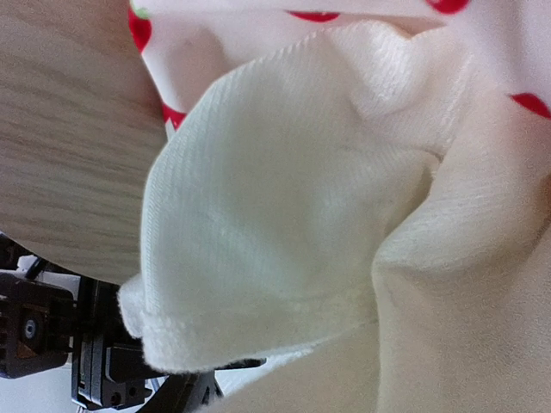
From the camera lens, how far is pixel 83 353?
0.385 ft

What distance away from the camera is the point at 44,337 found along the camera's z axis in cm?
8.7

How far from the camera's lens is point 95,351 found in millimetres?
118

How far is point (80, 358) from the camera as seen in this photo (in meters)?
0.12

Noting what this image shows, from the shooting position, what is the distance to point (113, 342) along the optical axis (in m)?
0.12

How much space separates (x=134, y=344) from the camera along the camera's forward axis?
129 mm

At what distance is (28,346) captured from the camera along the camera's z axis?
0.08m

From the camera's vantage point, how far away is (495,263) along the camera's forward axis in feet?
0.18

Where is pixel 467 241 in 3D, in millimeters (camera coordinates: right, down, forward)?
(46, 8, 58)

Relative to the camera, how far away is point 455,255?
0.194 ft
